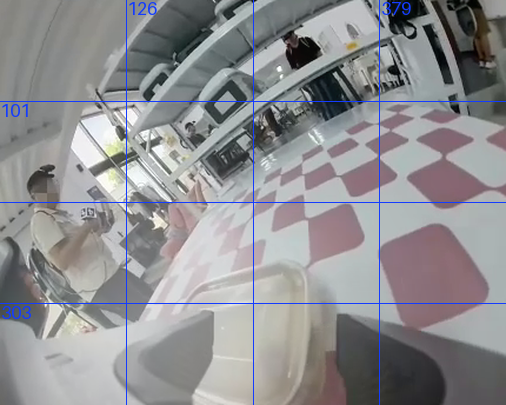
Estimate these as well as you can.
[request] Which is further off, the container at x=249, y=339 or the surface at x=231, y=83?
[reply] The surface at x=231, y=83
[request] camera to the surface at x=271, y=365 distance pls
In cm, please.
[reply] Approximately 11.7 centimeters
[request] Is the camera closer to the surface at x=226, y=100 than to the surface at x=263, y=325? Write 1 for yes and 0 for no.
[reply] 0
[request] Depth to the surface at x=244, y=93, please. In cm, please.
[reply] Approximately 100.5 centimeters
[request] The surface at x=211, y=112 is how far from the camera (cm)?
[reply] Approximately 113.3 centimeters
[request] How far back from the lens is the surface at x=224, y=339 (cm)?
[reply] Approximately 13.4 centimeters
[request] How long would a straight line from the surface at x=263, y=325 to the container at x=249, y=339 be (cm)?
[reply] Approximately 1.9 centimeters
